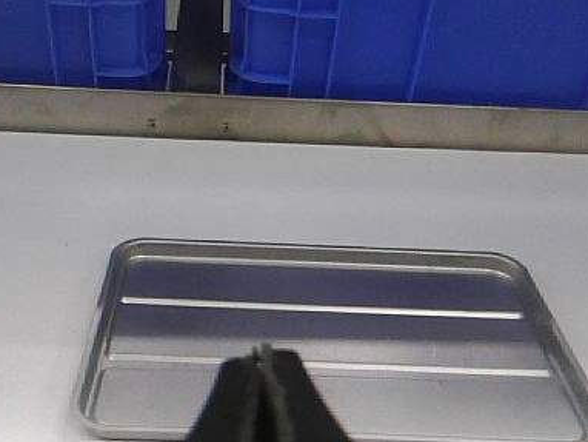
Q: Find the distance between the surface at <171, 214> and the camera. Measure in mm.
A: Around 478 millimeters
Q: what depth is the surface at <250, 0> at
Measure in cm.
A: Around 52.8 centimeters
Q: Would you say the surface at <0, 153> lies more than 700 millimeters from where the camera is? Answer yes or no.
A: No
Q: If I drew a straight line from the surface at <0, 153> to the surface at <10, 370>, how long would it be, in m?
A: Around 0.226 meters
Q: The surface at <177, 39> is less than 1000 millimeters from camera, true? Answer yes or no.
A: Yes
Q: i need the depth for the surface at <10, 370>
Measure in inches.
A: Around 13.8 inches
